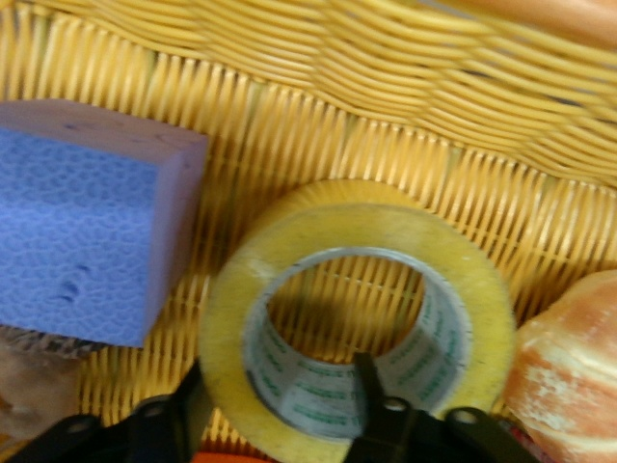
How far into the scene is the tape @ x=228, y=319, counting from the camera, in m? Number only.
0.118

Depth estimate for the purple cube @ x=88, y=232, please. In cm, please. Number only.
10.0

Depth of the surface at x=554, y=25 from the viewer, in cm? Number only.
8.9

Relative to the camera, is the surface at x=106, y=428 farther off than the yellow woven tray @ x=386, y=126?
no

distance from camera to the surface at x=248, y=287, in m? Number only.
0.115

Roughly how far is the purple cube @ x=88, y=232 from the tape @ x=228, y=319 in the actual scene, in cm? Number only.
4.7

